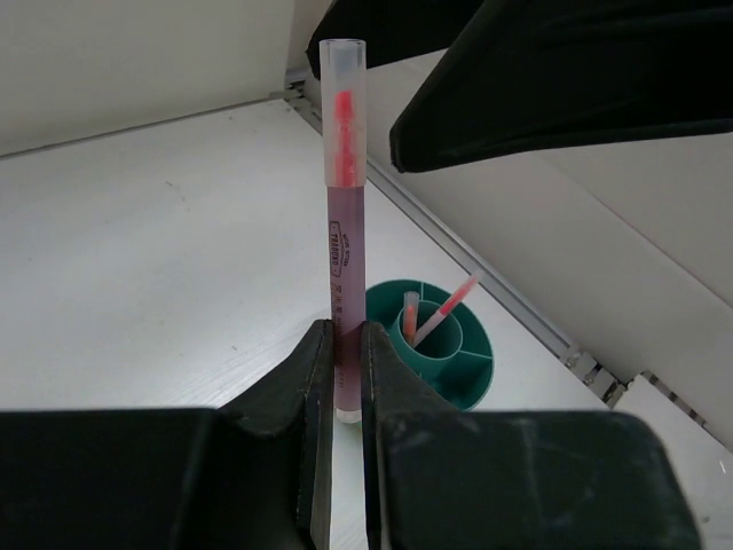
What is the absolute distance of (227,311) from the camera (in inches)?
19.41

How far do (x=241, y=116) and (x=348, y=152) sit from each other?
660mm

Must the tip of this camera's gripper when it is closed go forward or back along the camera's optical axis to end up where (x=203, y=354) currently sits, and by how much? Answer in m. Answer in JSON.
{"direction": "forward", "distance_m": 0.306}

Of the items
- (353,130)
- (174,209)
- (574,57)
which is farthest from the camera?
(174,209)

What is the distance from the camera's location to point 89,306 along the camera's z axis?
455mm

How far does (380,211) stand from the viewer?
659mm

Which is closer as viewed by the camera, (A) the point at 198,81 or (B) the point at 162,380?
(B) the point at 162,380

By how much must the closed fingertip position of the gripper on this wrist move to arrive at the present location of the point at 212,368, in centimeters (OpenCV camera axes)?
(-15.2, 7.1, 30.0)

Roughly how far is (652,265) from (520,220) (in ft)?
0.572

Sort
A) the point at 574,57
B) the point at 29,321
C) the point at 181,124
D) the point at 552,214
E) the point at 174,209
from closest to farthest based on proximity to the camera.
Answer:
the point at 574,57, the point at 29,321, the point at 174,209, the point at 552,214, the point at 181,124

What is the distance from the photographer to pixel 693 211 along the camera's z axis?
0.499 metres

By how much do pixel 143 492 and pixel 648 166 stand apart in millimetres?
606

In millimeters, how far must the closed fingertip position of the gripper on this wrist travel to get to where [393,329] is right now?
259

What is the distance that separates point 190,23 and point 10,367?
0.478 meters

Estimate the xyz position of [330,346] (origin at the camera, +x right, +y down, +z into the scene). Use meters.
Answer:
(-0.011, 0.018, 0.122)

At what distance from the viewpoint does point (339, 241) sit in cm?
13.2

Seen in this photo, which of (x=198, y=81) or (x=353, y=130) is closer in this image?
(x=353, y=130)

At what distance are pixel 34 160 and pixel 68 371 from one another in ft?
0.992

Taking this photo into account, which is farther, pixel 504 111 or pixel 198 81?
pixel 198 81

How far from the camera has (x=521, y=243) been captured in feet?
2.130

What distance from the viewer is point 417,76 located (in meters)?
0.672

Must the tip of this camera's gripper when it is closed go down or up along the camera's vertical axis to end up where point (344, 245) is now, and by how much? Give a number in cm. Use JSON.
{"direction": "up", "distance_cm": 2.7}

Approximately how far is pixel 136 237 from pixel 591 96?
53.0cm

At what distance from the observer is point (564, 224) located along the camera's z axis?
60.1 centimetres

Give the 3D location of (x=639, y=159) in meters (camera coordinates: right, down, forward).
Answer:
(0.313, -0.141, 0.515)

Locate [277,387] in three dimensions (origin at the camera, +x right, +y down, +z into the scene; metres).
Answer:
(-0.018, 0.021, 0.090)

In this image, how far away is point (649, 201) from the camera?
52.5cm
